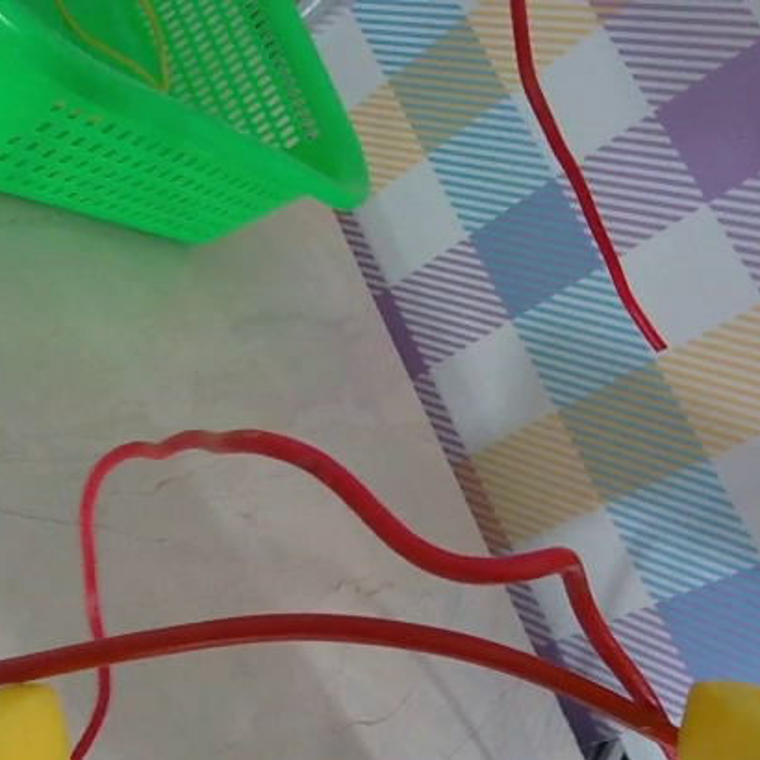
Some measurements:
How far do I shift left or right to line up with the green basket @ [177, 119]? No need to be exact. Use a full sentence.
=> I need to move sideways to line up with the green basket @ [177, 119], and the move is 66 mm to the left.
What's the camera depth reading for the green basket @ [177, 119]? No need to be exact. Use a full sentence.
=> Relative to the camera, the green basket @ [177, 119] sits at a depth of 254 mm.
